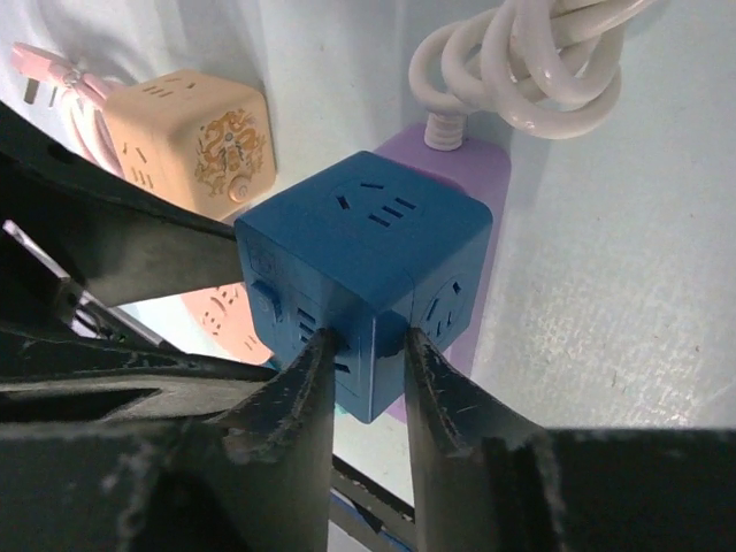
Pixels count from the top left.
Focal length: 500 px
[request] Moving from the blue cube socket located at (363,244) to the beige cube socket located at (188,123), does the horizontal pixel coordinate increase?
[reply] no
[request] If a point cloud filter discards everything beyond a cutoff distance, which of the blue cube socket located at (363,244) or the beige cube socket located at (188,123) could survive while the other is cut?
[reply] the blue cube socket
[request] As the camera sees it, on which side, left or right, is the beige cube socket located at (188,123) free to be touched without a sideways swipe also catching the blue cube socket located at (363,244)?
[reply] left
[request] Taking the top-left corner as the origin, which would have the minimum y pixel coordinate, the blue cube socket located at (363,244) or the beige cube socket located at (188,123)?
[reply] the beige cube socket
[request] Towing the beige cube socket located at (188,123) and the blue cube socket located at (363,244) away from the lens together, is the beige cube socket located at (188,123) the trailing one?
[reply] no
